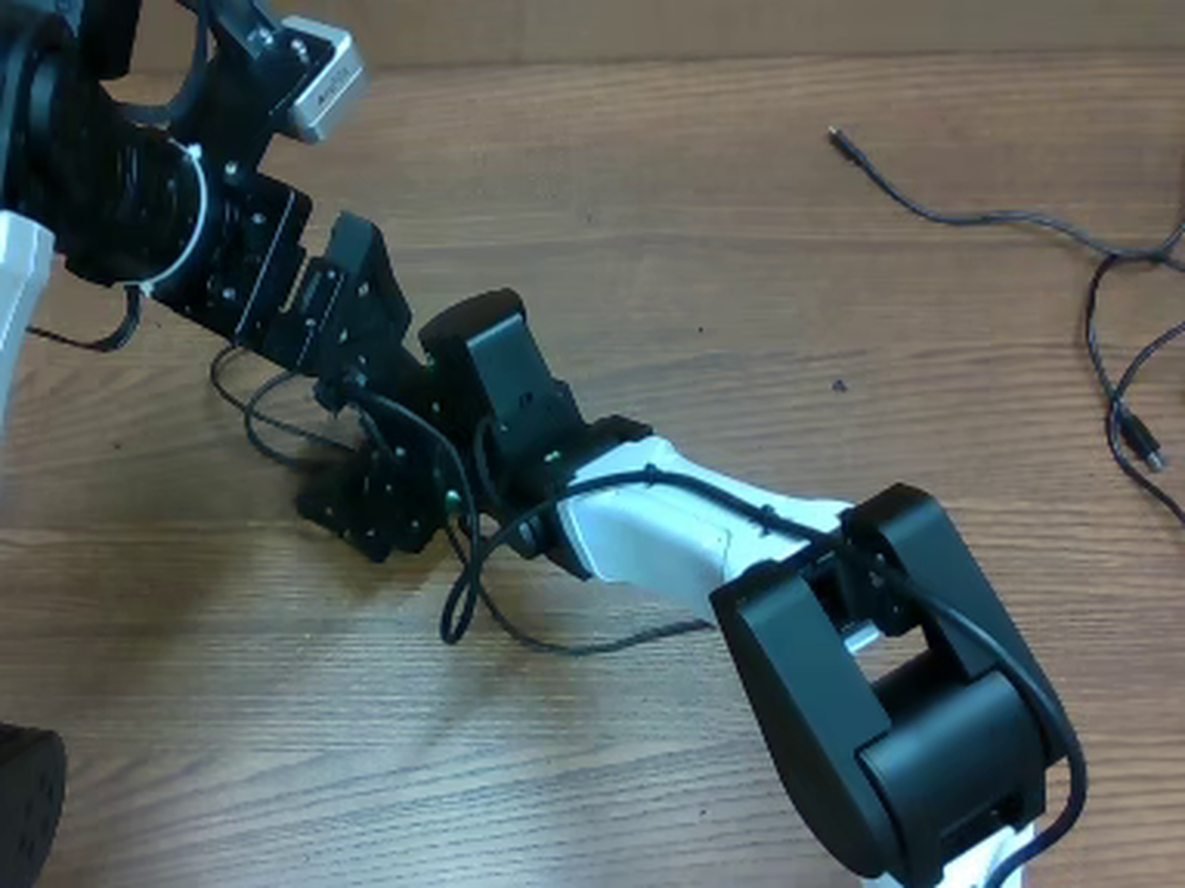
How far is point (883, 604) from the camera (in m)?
0.567
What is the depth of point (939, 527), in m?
0.532
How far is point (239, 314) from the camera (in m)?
0.561
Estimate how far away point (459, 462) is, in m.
0.824
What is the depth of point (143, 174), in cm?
52.8
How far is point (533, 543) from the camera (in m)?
0.736
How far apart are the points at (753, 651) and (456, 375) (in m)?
0.300
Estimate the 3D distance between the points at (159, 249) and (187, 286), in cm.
2.8
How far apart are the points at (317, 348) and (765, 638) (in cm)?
20.8
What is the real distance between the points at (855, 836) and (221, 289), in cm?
32.5
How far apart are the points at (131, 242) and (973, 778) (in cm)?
37.3
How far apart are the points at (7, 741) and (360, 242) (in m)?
0.236
